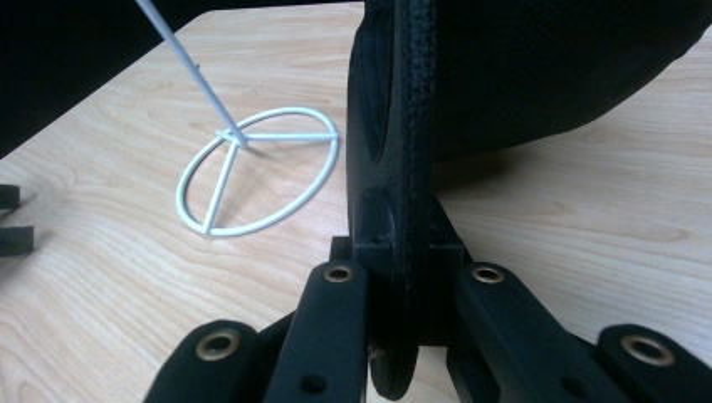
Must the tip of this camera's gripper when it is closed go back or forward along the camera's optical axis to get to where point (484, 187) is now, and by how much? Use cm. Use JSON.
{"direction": "forward", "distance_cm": 10.1}

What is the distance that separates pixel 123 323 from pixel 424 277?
231mm

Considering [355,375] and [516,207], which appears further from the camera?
[516,207]

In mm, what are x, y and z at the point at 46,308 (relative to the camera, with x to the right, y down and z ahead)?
(-219, 76, 257)

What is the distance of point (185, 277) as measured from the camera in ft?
0.778

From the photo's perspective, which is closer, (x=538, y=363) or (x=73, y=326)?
(x=538, y=363)

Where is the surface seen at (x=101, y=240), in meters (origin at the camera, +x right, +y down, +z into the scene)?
(-0.203, 0.032, 0.290)

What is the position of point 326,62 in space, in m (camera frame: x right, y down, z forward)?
(-0.029, -0.141, 0.373)

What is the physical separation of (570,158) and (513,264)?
79 mm

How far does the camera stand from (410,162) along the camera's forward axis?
65 mm

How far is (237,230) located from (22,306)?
0.570 ft

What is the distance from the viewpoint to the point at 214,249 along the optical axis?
0.809 ft

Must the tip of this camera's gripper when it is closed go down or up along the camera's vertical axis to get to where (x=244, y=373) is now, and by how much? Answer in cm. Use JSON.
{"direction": "down", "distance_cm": 1.8}

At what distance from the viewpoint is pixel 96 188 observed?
34.5cm

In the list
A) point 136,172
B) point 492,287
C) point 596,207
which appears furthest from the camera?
point 136,172

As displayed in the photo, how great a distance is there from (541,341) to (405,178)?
34mm

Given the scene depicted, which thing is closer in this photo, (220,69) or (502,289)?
(502,289)

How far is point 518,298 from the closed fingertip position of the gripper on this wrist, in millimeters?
52

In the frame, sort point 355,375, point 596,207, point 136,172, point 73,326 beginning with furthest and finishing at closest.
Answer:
point 136,172, point 73,326, point 596,207, point 355,375

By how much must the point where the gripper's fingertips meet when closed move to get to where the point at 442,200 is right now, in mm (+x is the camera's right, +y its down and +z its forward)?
(43, -7, 104)

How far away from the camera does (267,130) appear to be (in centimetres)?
32.3

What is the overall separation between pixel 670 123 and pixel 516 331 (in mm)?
223

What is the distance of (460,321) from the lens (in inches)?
2.99

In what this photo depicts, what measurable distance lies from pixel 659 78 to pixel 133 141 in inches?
17.92

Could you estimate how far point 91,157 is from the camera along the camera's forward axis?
39.2cm

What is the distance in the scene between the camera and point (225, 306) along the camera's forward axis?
0.214 metres

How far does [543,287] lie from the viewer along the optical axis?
169 mm
